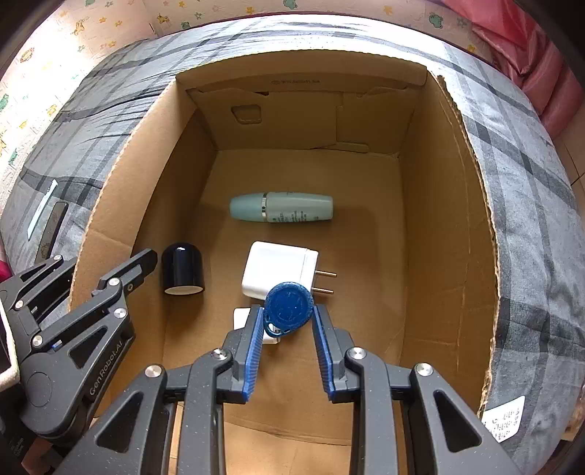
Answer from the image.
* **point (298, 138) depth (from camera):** 20.9 cm
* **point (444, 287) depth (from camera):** 10.5 cm
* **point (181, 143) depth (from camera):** 17.3 cm
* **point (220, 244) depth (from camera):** 20.0 cm
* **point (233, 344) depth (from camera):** 8.9 cm
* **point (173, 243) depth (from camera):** 17.4 cm
